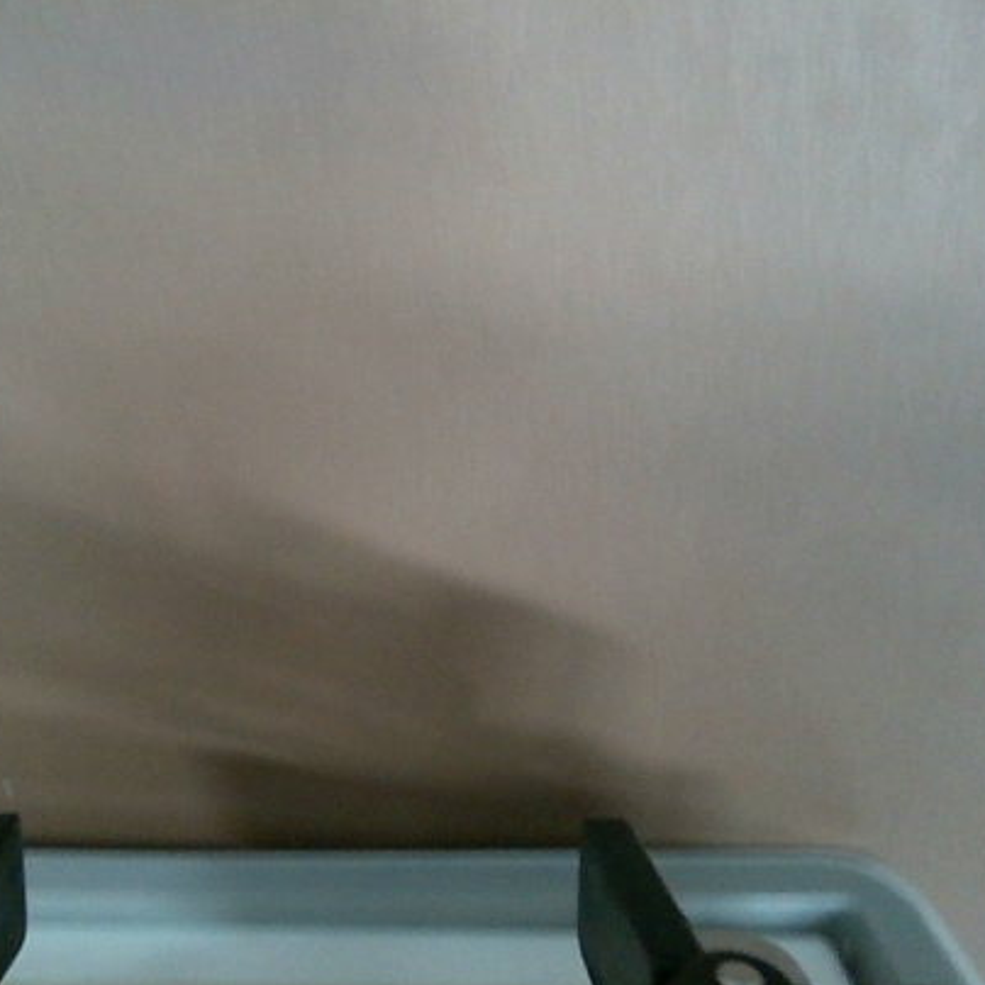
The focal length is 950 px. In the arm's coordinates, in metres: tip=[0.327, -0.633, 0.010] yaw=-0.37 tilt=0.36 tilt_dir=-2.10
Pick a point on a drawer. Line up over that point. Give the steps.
Drawer: at (308, 888)
Where the gripper would land: (313, 790)
Error right in the image ≈ -0.001 m
Error up in the image ≈ -0.017 m
Image right, in the arm's axes = (cos(yaw), sin(yaw)) = (cos(-0.37), sin(-0.37)) = (0.932, -0.362)
Image up, in the arm's axes = (-sin(yaw), cos(yaw)) = (0.362, 0.932)
Move = error right × image right + error up × image up = -0.001 × (0.932, -0.362) + (-0.017) × (0.362, 0.932) = (-0.007, -0.015) m
New position = tip + move = (0.327, -0.633) + (-0.007, -0.015) = (0.320, -0.648) m
Distance to move = √((-0.007)² + (-0.015)²) = 0.017 m
Lined up before moving (within 0.02 m)? 0.017 < 0.02, so yes
